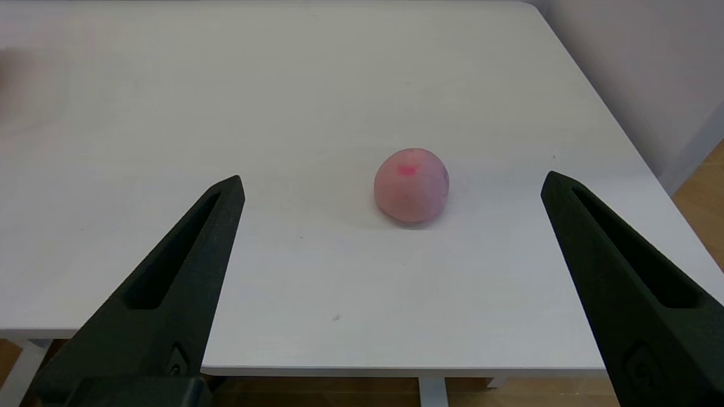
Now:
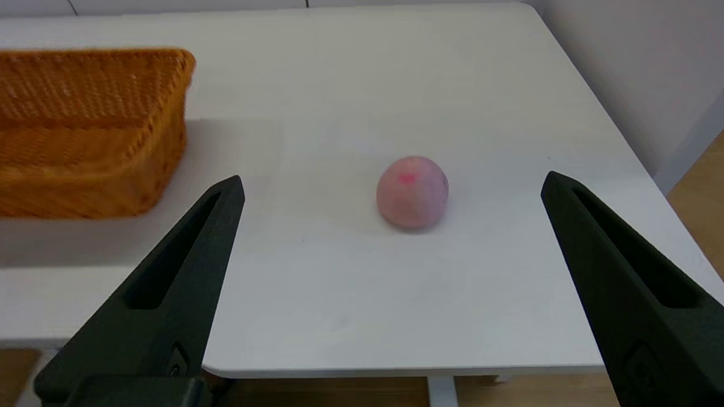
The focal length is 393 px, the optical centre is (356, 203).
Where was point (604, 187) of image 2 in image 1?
[608, 187]
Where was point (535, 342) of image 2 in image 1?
[537, 343]
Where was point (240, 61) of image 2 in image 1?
[237, 51]
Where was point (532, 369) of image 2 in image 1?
[534, 371]
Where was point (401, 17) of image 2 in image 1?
[402, 13]
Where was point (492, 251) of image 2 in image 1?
[493, 248]
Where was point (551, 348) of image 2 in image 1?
[553, 350]
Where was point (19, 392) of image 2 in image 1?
out of view
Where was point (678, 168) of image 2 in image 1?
[682, 170]
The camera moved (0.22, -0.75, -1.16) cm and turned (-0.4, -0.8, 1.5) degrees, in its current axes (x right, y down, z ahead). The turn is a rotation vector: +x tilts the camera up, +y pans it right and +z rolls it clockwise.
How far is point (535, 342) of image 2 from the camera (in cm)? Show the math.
Same point in image 1: (537, 343)
Lens distortion: small
Corrected for the turn = (537, 343) rotated by (0.4, 0.8, -1.5) degrees = (547, 336)
Shift in x = 547 - 535 = 12 px
Pixels from centre = 547 - 356 = 191 px
Depth = (focal length * move right - pixels from centre * move ahead) / shift = (393 * 0.22 - 191 * (-1.16)) / 12 = (86.46 - (-221.56)) / 12 = 308.02 / 12 = 25.7 cm
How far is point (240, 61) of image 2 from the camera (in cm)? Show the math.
Same point in image 1: (237, 51)
Lens distortion: small
Corrected for the turn = (237, 51) rotated by (0.4, 0.8, -1.5) degrees = (239, 52)
Shift in y = 52 - 61 = -9 px, too small to triangulate
Depth ≈ 50.5 cm
